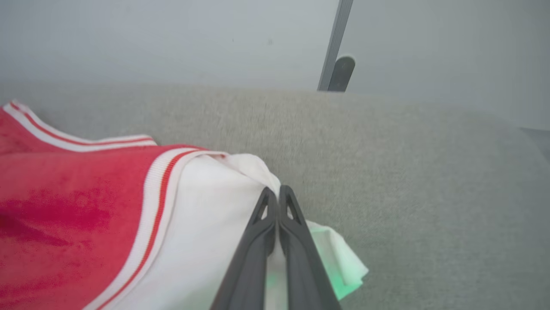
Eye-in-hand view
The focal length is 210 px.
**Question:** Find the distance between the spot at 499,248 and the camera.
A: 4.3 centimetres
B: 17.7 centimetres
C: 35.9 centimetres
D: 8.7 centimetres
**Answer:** B

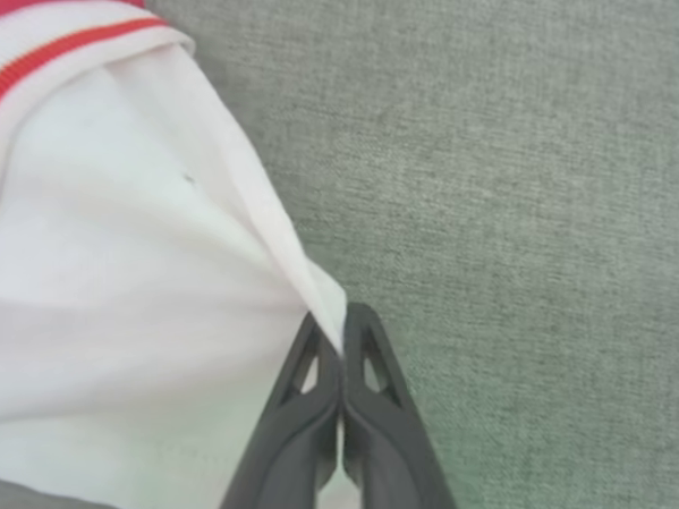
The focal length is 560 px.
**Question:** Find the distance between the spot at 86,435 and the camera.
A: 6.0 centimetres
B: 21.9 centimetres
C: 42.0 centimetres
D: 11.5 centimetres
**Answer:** D

